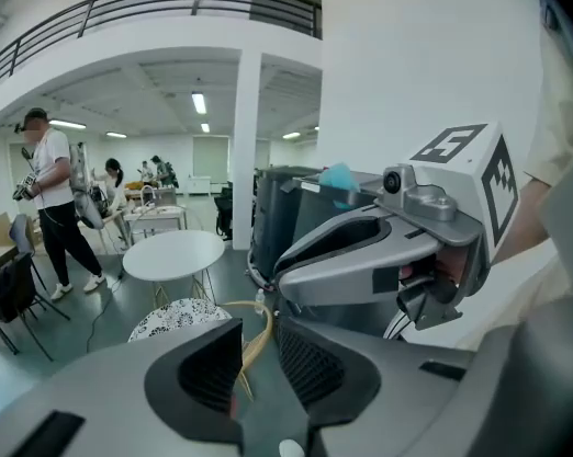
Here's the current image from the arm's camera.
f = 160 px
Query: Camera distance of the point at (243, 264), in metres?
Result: 1.843m.
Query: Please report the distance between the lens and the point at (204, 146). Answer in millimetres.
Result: 5046mm.
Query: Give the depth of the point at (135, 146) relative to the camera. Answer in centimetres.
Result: 406.8cm.
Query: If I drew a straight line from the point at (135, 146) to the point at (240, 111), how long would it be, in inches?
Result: 220.6in.
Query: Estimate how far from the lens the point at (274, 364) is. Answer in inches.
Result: 34.9in.
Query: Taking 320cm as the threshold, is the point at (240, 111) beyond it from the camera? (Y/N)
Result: N.
